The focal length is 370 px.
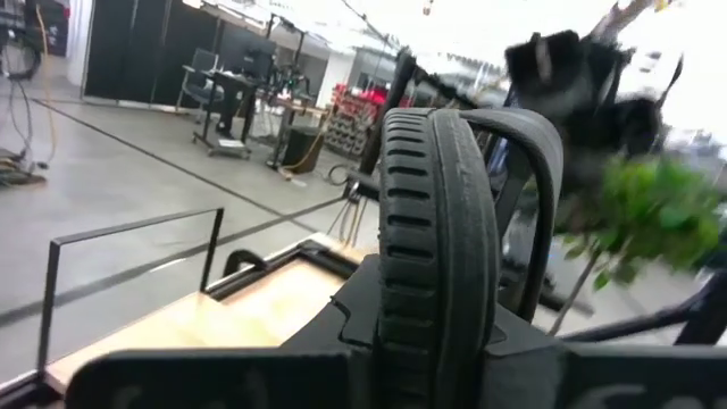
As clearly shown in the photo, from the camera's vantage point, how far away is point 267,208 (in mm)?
3365

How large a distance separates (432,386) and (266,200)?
3.612m

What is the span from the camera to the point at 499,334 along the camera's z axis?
0.205ft

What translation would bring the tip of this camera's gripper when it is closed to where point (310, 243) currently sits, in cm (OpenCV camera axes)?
(-14.3, 6.6, 76.6)

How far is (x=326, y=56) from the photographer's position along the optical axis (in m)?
4.633

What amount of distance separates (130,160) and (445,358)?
402.8cm

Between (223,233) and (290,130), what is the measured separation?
221.7 cm

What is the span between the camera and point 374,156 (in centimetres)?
120.2

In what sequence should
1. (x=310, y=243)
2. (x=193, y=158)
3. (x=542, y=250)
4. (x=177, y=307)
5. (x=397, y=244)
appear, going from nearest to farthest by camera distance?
(x=397, y=244), (x=542, y=250), (x=177, y=307), (x=310, y=243), (x=193, y=158)

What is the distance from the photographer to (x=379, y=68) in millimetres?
4555

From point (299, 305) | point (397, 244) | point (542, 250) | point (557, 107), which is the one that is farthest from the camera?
point (299, 305)

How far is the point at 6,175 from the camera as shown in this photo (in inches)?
91.30

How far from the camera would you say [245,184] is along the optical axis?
3779mm

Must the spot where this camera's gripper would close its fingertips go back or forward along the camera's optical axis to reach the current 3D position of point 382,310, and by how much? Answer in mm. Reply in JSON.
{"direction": "back", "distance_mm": 45}

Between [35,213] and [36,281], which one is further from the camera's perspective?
[35,213]

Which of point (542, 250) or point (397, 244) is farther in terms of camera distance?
point (542, 250)

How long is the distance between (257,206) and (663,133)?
3294mm

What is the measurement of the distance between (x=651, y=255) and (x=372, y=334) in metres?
0.564

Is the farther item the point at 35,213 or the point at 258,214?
the point at 258,214

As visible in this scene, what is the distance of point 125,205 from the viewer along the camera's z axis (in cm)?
259.2

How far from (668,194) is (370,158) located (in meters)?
0.846

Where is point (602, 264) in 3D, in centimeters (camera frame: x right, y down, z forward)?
(33.9, 8.1, 52.4)

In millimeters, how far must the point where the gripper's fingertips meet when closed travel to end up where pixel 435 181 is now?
45

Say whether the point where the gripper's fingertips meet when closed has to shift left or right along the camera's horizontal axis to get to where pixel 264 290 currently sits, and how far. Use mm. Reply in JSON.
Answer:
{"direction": "left", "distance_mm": 195}

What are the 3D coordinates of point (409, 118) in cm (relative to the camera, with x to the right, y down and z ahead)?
(1.0, -2.1, 8.7)

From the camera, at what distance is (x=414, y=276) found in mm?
63

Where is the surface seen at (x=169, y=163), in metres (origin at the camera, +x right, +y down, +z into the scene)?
(-1.974, -0.450, 3.666)
